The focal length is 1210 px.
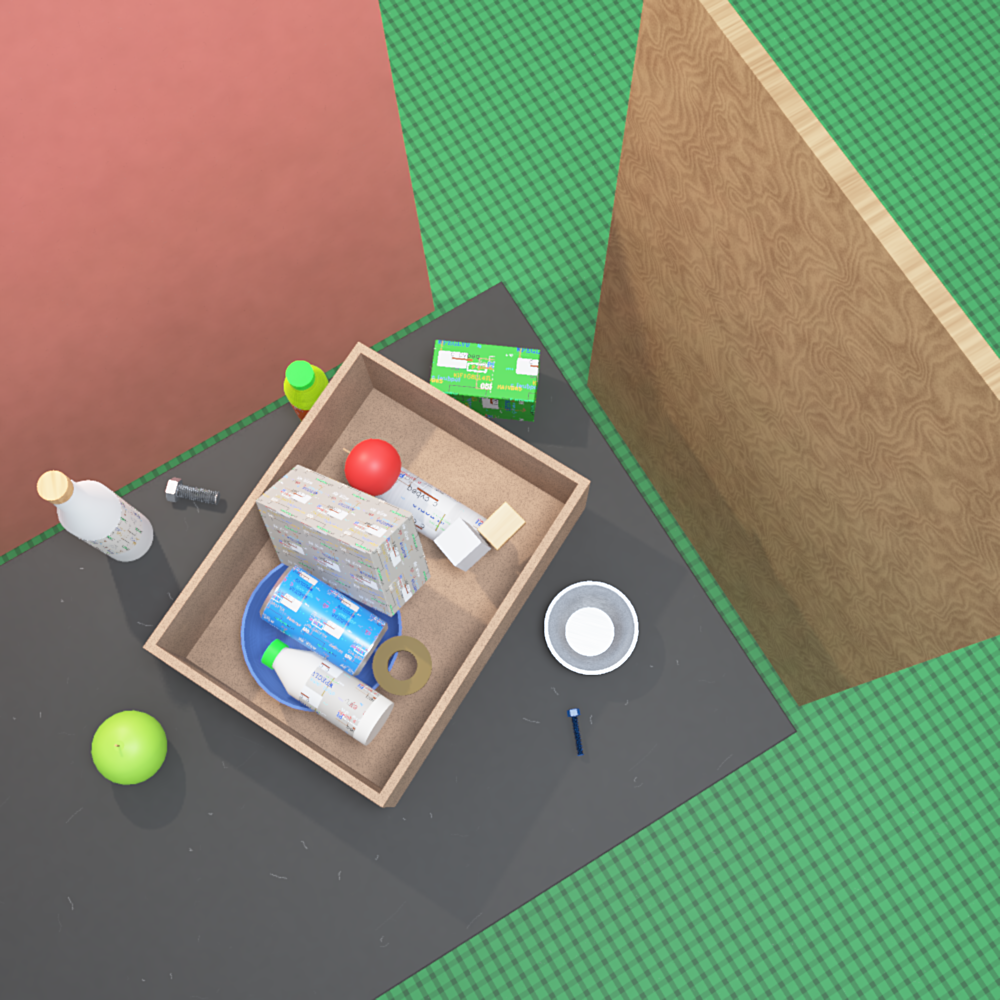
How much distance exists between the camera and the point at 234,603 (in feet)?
4.535

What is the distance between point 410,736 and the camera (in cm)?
134.1

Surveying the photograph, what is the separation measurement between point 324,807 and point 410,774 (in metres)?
0.116

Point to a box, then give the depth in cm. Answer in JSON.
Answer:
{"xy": [488, 378], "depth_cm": 136.8}

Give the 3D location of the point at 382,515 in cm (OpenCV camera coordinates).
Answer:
(-11.8, 1.6, 121.4)

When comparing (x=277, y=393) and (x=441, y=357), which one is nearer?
(x=441, y=357)

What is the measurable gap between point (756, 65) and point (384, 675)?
2.289 ft

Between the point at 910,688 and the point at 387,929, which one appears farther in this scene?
the point at 910,688

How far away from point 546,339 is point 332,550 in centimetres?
101.7

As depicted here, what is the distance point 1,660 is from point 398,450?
20.13 inches

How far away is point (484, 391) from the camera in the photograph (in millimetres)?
1364

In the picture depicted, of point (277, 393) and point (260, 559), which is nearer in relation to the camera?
point (260, 559)

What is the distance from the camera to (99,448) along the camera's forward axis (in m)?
1.920

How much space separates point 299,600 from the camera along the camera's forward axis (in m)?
1.237

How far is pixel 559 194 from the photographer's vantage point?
2219mm

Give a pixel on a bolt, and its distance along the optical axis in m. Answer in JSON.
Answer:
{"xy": [189, 492], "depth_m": 1.400}

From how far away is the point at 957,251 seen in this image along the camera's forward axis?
7.137 ft

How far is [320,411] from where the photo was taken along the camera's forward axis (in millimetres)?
1317

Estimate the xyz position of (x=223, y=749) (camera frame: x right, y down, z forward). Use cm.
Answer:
(-30.8, 27.8, 134.5)
